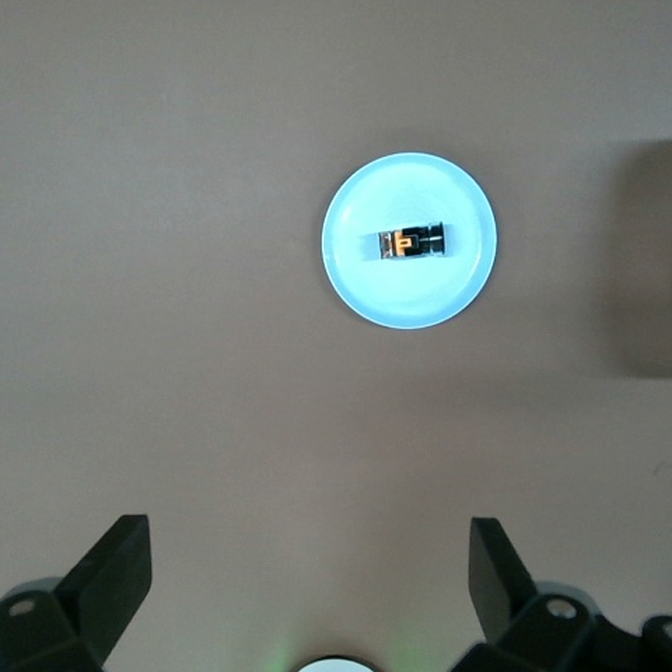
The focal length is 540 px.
Prompt: Does the light blue plate near (403, 189) measure less than 10 cm from side to side?
Response: no

Prompt: The light blue plate near (403, 189) — depth?
Response: approx. 57.9 cm

